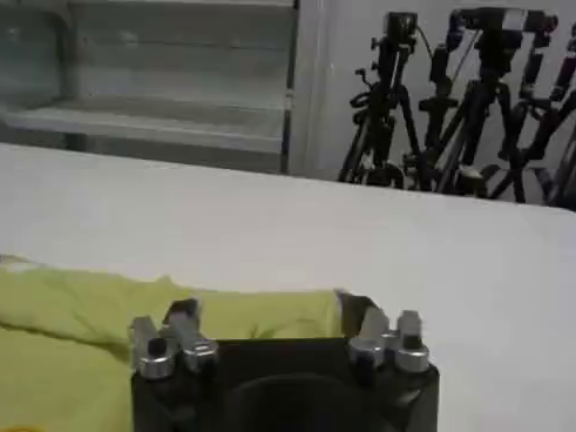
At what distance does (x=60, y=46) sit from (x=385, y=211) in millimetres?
1436

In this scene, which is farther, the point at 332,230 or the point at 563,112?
the point at 563,112

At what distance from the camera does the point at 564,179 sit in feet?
3.467

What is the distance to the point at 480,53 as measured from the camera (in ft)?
3.589

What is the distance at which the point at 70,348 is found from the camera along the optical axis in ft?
0.867

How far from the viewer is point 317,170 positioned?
1.576 meters

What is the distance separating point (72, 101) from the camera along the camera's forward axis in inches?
55.31

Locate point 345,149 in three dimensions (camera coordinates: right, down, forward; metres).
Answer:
(0.219, -0.255, 1.527)

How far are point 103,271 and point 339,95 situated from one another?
1278 mm

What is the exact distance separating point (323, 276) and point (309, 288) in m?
0.026

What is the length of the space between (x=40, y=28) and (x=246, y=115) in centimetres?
77.5

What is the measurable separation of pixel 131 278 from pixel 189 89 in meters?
1.200

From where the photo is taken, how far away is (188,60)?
4.485ft

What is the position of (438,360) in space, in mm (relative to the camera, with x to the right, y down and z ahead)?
(109, 106, 288)

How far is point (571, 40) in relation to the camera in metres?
1.172

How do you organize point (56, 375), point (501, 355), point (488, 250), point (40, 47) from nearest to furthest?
point (56, 375) → point (501, 355) → point (488, 250) → point (40, 47)

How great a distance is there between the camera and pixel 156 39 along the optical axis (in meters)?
1.355

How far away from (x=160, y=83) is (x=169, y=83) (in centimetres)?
3.8

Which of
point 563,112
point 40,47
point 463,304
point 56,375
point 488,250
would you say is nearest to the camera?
point 56,375

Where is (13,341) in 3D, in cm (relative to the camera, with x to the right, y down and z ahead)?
(-19.9, 9.0, 26.5)

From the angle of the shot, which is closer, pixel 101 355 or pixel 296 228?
pixel 101 355

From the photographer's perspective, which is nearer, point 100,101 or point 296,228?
point 296,228

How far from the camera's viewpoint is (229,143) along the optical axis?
1.078 metres
